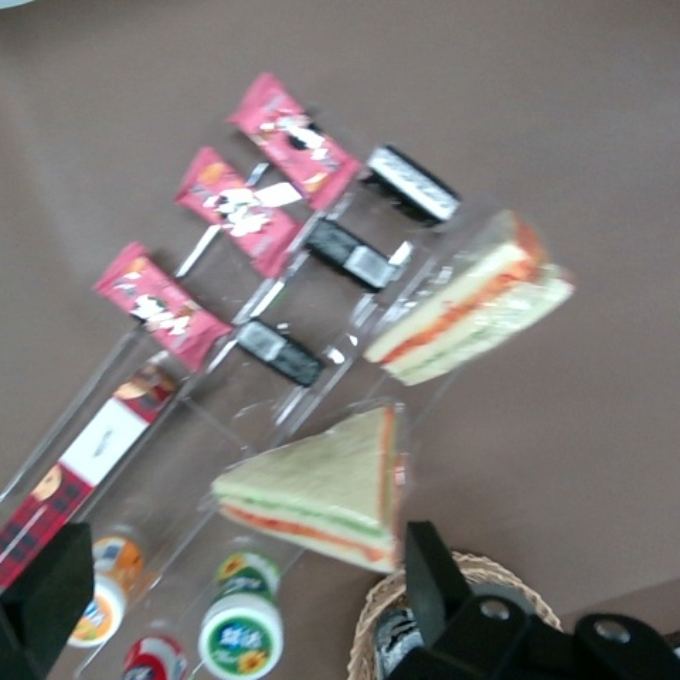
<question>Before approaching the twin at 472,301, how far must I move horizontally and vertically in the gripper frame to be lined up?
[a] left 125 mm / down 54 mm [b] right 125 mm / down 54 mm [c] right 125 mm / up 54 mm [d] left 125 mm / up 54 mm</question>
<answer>[c] right 125 mm / up 54 mm</answer>
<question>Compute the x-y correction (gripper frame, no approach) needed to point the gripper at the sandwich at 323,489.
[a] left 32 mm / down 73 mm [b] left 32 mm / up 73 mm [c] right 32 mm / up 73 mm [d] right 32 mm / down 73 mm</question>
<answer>[d] right 32 mm / down 73 mm</answer>
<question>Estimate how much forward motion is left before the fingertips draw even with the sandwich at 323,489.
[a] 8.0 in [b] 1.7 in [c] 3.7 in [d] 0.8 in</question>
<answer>[a] 8.0 in</answer>
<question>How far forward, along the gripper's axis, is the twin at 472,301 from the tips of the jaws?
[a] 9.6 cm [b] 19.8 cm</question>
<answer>[b] 19.8 cm</answer>
